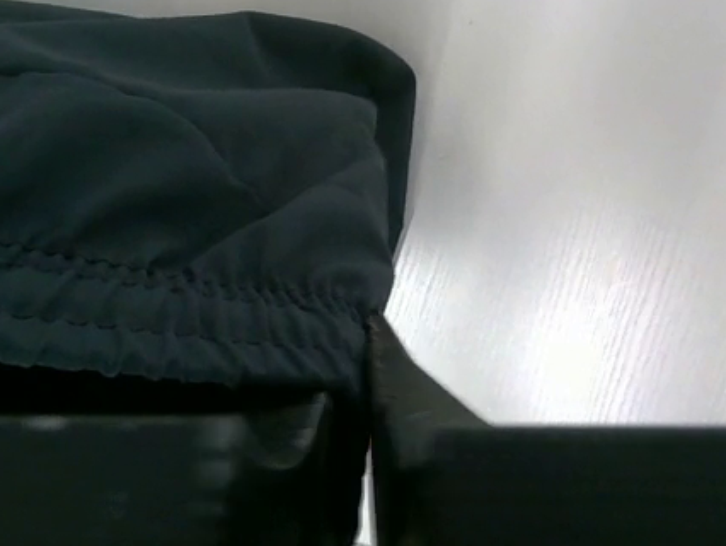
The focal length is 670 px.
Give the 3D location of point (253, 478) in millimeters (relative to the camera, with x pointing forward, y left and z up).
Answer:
(42, 7, -13)

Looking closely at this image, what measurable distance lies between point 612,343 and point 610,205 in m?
0.080

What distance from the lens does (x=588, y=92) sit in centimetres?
37.9

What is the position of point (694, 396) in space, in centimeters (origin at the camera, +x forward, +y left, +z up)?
(39.0, -18.7, -7.1)

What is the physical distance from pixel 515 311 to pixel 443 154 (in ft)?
0.333

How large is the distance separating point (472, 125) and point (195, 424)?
1.226 feet

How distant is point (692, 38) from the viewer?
36.7 centimetres

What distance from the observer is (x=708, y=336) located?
15.15 inches

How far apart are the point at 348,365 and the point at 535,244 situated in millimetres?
302

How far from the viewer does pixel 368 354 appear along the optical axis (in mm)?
117

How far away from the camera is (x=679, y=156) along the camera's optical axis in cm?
37.5

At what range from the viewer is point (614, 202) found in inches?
15.13

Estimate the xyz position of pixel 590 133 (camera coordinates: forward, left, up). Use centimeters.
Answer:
(38.2, -12.7, 7.8)

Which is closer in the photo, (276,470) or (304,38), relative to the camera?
(276,470)

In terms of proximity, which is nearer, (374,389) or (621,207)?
(374,389)

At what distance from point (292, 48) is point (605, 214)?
0.198m

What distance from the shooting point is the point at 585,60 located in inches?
14.85

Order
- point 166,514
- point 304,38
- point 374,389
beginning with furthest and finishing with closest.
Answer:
1. point 304,38
2. point 374,389
3. point 166,514

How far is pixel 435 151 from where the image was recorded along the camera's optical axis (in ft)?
1.306

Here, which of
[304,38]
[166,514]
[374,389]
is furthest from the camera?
[304,38]

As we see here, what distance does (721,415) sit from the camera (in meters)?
0.389

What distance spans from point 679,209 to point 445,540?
38.8cm

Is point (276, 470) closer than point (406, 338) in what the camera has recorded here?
Yes
